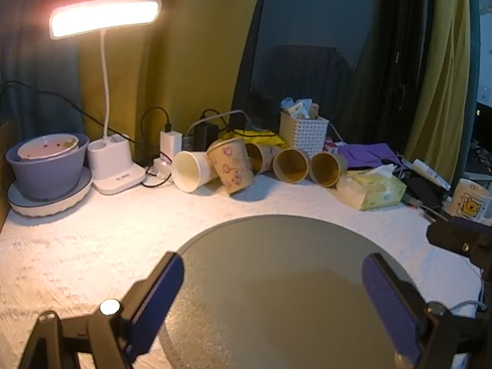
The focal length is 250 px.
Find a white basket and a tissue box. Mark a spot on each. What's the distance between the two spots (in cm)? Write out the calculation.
White basket: pixel (305, 134), depth ≈ 60.9 cm
Tissue box: pixel (364, 191), depth ≈ 44.3 cm
Gap across the image ≈ 16.6 cm
Depth gap = 60.9 - 44.3 = 16.6 cm
Distance = √(gap across the image² + depth gap²) = √(16.6² + 16.6²) = 23.5 cm
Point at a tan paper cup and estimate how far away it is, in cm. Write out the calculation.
Position in the image: (228, 156)
Opposite edges: (222, 140), (243, 188)
Size in the image = √((243 - 222)² + (188 - 140)²) = 52 px
Actual size ≈ 8.8 cm
Depth = focal length · actual size / size in the image = 250 · 8.8 / 52 = 42.3 cm
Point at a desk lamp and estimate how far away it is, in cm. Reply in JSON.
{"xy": [114, 171], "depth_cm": 40.8}
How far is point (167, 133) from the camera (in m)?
0.458
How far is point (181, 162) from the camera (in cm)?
42.7
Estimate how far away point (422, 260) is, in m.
0.335
